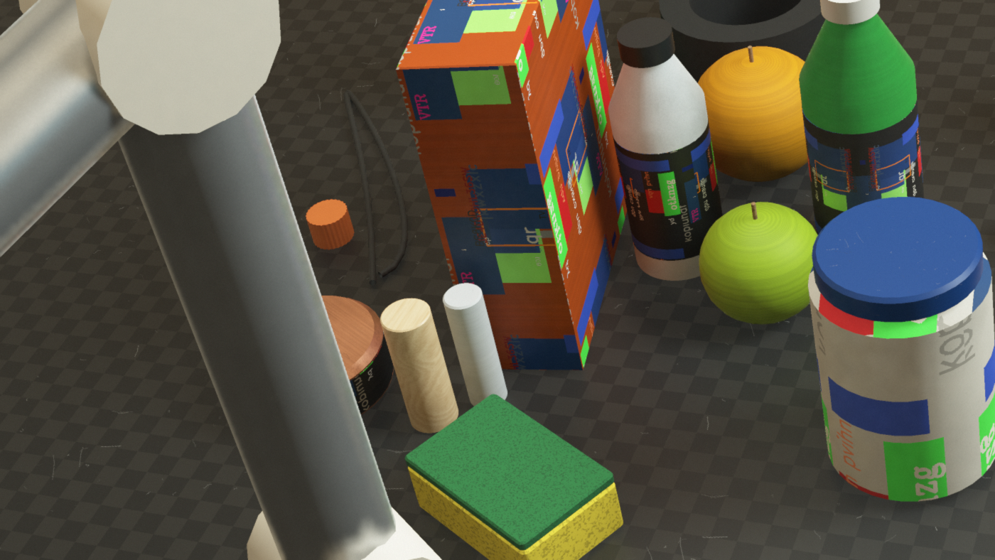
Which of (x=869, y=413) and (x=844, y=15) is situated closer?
(x=869, y=413)

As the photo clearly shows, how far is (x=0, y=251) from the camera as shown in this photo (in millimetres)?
606

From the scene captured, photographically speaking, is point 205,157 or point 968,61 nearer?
point 205,157

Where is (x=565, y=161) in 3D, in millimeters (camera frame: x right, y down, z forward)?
(36, -63, 1059)

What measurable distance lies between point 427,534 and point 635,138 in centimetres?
24.4

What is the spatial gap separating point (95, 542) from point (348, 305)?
19.3cm

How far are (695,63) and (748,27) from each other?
41 millimetres

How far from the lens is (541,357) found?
1094 millimetres

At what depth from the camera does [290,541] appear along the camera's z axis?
0.77 metres

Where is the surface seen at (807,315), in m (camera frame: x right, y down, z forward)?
(0.172, 0.020, 1.095)

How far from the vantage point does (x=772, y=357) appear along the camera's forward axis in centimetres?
107.4

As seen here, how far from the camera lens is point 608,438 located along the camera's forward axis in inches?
41.29

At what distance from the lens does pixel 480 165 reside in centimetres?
101.5

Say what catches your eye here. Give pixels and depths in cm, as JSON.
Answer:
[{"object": "cylinder", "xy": [419, 364], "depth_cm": 104.7}, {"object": "jar", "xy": [905, 347], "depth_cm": 90.2}]

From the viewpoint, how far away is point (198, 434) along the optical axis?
111.5 cm

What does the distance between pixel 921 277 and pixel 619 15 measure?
521mm

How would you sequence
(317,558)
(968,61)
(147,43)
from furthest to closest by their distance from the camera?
(968,61)
(317,558)
(147,43)

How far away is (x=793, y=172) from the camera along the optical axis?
1183 mm
